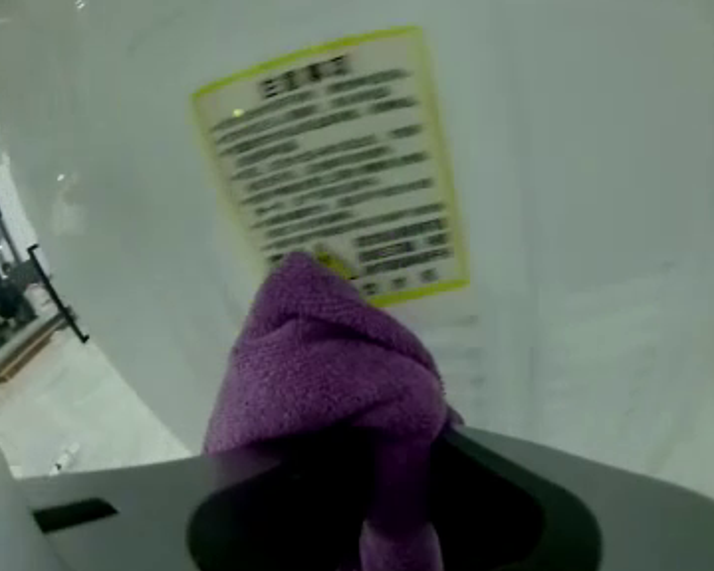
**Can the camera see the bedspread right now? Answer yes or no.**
no

**Which is farther away in this picture, the point at [312, 355] or the point at [183, 466]?**
the point at [312, 355]

**Estimate how far the point at [512, 455] lies from the point at [375, 409] in the physical scene.**
1.7 inches

